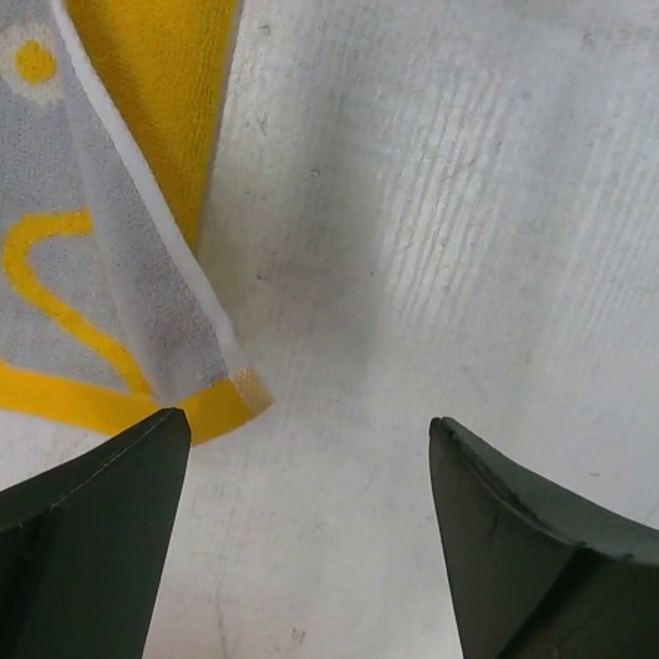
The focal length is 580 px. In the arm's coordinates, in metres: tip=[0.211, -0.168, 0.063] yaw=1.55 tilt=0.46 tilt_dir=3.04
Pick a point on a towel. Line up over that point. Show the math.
Towel: pixel (36, 133)
Where the gripper would land: (307, 347)
Offset right in the picture ≈ -0.076 m
Offset up in the picture ≈ 0.068 m
Picture right, in the arm's axes = (cos(yaw), sin(yaw)) = (cos(1.55), sin(1.55)) = (0.021, 1.000)
Picture up, in the arm's axes = (-sin(yaw), cos(yaw)) = (-1.000, 0.021)
Move = offset right * picture right + offset up * picture up = -0.076 * (0.021, 1.000) + 0.068 * (-1.000, 0.021) = (-0.070, -0.075) m
New position = tip + move = (0.211, -0.168) + (-0.070, -0.075) = (0.141, -0.243) m
Length of the move = sqrt((-0.070)^2 + (-0.075)^2) = 0.103 m
Already lined up (within 0.02 m)? 0.103 >= 0.02, so no
